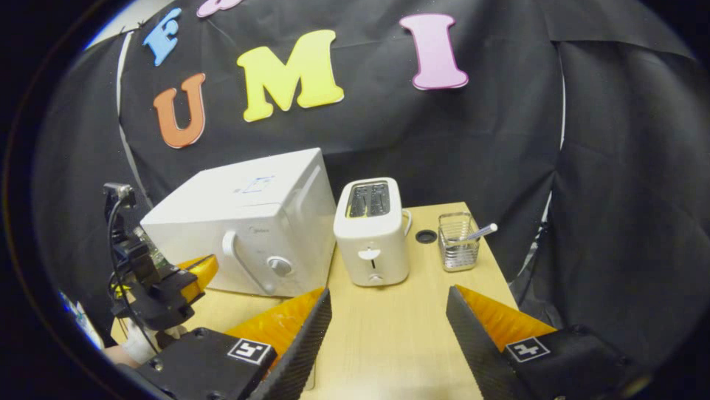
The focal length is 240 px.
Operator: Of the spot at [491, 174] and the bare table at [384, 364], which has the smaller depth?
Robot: The nearer one is the bare table at [384, 364].
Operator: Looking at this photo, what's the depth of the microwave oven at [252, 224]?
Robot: Roughly 0.333 metres.
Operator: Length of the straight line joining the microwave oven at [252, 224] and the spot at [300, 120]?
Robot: Best guess: 0.492 metres.
